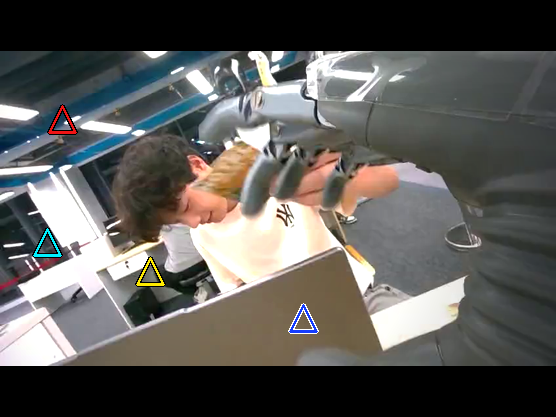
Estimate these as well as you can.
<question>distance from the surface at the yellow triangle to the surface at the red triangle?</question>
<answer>They're about 7.1 ft apart.</answer>
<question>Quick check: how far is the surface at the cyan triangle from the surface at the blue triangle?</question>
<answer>It's about 20.0 ft.</answer>
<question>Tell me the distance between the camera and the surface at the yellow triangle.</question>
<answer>It's roughly 8.6 ft from the lens.</answer>
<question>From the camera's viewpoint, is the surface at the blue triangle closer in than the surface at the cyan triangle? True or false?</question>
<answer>True</answer>
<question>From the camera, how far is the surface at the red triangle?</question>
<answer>It's roughly 10.6 ft from the lens.</answer>
